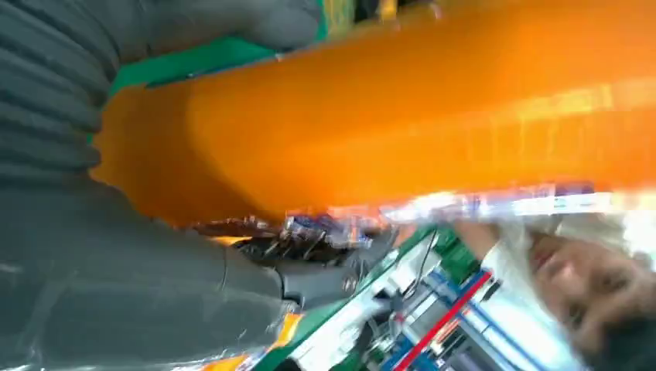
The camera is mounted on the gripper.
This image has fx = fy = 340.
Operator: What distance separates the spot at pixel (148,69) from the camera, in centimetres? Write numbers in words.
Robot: Twenty-one centimetres
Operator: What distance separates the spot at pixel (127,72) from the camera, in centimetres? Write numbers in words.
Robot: Twenty centimetres
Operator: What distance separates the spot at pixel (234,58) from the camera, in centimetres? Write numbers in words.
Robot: Twenty-four centimetres
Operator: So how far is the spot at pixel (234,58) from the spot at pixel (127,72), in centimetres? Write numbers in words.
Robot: Seven centimetres
